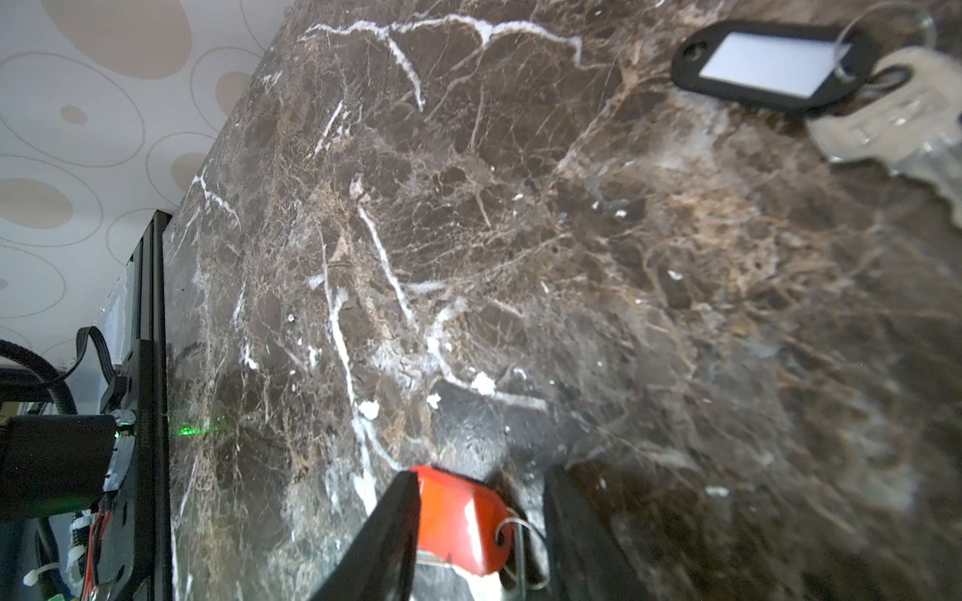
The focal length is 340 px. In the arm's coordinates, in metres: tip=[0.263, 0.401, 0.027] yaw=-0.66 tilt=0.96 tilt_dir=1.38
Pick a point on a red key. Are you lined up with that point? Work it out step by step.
Red key: at (457, 520)
Going straight down, the gripper lands at: (502, 482)
Offset right in the image: about -0.010 m
Offset up in the image: about -0.009 m
Image right, in the arm's axes = (cos(yaw), sin(yaw)) = (cos(-0.66), sin(-0.66)) = (0.790, -0.613)
Image up, in the arm's axes = (-sin(yaw), cos(yaw)) = (0.613, 0.790)
Move = offset right * image right + offset up * image up = -0.010 * (0.790, -0.613) + (-0.009) * (0.613, 0.790) = (-0.013, -0.001) m
Target = tip + move = (0.263, 0.401) + (-0.013, -0.001) = (0.250, 0.400) m
Distance to move = sqrt((-0.013)^2 + (-0.001)^2) = 0.013 m
Lined up (within 0.02 m)? 0.013 < 0.02, so yes
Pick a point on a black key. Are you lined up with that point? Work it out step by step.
Black key: at (770, 63)
Going straight down, the gripper lands at: (502, 482)
Offset right in the image: about 0.091 m
Offset up in the image: about 0.103 m
Image right, in the arm's axes = (cos(yaw), sin(yaw)) = (cos(-0.66), sin(-0.66)) = (0.790, -0.613)
Image up, in the arm's axes = (-sin(yaw), cos(yaw)) = (0.613, 0.790)
Move = offset right * image right + offset up * image up = 0.091 * (0.790, -0.613) + 0.103 * (0.613, 0.790) = (0.135, 0.026) m
Target = tip + move = (0.263, 0.401) + (0.135, 0.026) = (0.398, 0.427) m
Distance to move = sqrt(0.135^2 + 0.026^2) = 0.137 m
Lined up (within 0.02 m)? 0.137 >= 0.02, so no
